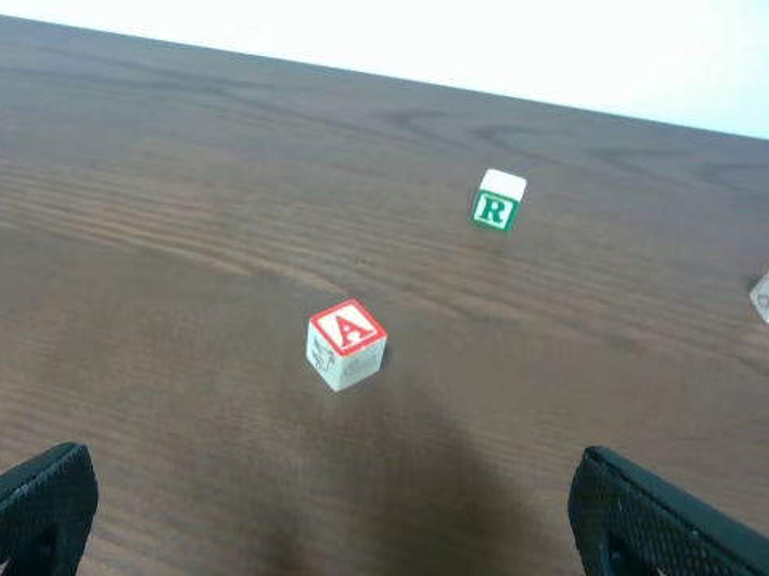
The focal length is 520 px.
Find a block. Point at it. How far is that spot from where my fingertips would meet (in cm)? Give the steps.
Where the fingertips would meet: at (324, 472), depth: about 9.5 cm
Block: at (348, 335), depth: about 26.2 cm
Forward = object depth - fingertip depth = 26.2 - 9.5 = 16.7 cm
Right of the fingertips: about 1.0 cm
Down from the fingertips: about -1.0 cm
Total distance = sqrt(forward^2 + right^2 + down^2) = sqrt(16.7^2 + 1.0^2 + (-1.0)^2) = 16.8 cm
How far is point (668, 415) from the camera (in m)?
0.279
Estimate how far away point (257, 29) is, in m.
0.587
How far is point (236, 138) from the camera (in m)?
0.454
